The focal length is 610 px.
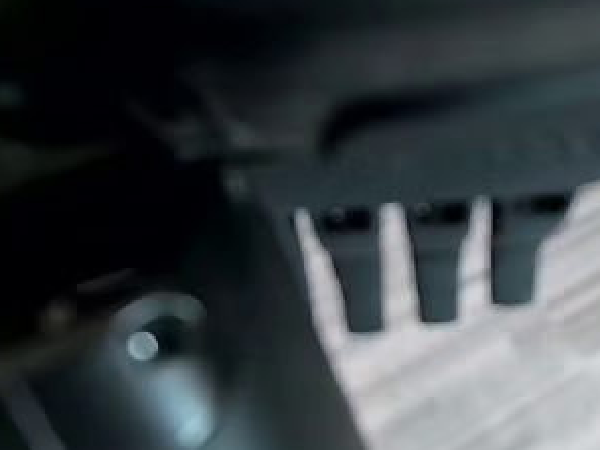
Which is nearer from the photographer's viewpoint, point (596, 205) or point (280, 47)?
point (280, 47)

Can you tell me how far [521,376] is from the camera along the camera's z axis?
1.754 feet

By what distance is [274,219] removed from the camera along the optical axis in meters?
0.086

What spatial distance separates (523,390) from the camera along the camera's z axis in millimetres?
530

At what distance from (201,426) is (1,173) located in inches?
1.33

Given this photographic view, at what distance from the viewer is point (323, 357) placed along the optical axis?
90 mm

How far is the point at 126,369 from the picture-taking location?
6.6 cm

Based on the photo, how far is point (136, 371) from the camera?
0.067 metres

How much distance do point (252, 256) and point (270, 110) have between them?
0.024 meters

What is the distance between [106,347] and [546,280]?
1.866 ft

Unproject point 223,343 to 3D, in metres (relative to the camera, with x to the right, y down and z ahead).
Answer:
(-0.008, 0.014, 0.073)

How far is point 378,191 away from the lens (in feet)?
0.263

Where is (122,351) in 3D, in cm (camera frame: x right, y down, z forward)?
(-1.7, 1.3, 6.6)

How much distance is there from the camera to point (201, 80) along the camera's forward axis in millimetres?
60

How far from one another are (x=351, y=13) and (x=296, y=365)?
0.048 metres

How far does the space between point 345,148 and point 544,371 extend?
53.7 cm

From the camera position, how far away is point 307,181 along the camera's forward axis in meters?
0.077

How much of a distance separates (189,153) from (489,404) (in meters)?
0.522

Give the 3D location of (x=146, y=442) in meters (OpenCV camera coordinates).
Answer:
(-0.015, 0.023, 0.067)
